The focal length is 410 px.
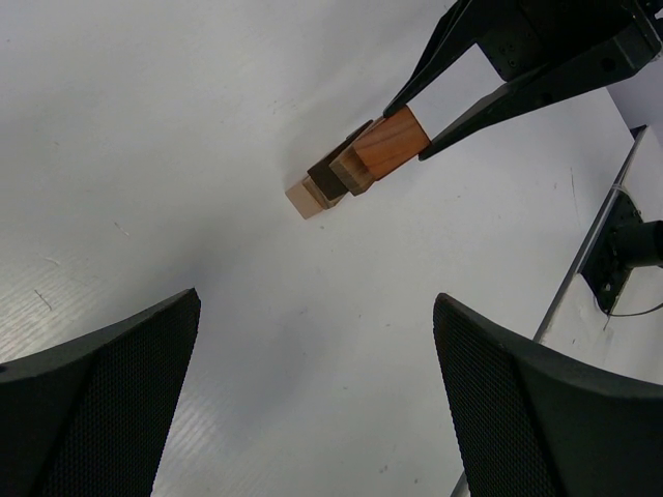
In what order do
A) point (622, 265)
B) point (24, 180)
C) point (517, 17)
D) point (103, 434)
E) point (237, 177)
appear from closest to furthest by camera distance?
point (103, 434), point (517, 17), point (24, 180), point (237, 177), point (622, 265)

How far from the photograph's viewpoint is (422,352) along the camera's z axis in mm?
400

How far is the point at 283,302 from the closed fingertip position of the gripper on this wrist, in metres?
0.19

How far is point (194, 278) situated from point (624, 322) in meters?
0.64

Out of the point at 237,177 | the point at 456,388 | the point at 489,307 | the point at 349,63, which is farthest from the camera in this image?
the point at 489,307

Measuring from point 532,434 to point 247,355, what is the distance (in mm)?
264

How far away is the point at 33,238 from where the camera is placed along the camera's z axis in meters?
0.26

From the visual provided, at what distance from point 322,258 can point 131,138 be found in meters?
0.18

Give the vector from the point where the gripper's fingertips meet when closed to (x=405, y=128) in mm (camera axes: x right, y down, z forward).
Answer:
(53, -94, 103)

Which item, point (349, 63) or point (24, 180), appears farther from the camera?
point (349, 63)

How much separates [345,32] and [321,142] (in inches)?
5.07

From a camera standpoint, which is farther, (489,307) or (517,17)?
(489,307)

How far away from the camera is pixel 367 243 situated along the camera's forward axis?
1.265ft

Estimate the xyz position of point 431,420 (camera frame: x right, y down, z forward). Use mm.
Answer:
(99, 166, 394)

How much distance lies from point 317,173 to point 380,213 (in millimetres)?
113

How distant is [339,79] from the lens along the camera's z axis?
1.305 ft

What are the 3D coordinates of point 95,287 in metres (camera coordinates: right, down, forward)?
(-0.157, 0.024, 0.270)

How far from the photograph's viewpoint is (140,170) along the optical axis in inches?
11.60

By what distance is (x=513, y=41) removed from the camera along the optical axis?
0.767 ft

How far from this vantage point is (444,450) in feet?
1.30

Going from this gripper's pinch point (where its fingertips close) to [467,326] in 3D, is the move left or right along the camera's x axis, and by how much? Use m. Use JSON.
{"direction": "right", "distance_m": 0.044}

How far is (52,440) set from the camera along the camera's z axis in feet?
0.23

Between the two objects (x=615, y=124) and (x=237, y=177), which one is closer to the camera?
(x=237, y=177)

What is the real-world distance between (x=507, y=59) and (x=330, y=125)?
0.17 meters

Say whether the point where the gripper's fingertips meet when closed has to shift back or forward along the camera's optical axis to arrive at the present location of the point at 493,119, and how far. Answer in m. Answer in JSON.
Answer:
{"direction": "forward", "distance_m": 0.080}

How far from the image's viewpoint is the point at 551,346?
49.6cm

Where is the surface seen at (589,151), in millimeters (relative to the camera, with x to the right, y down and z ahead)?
(402, -154, 621)
